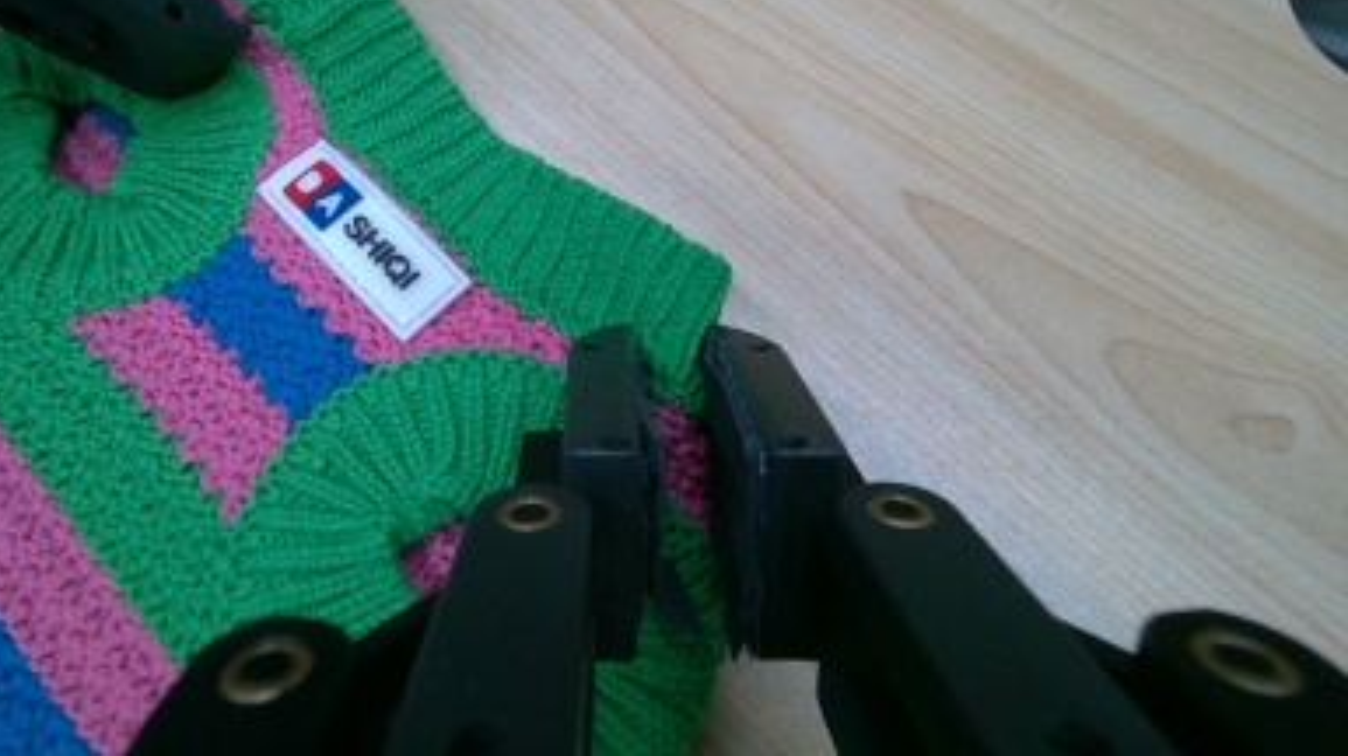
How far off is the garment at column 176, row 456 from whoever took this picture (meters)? ~0.093 m
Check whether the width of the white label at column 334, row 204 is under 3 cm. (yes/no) yes
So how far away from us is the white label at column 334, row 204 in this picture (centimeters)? ~11.0 cm
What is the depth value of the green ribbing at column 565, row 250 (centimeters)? ~10.4 cm
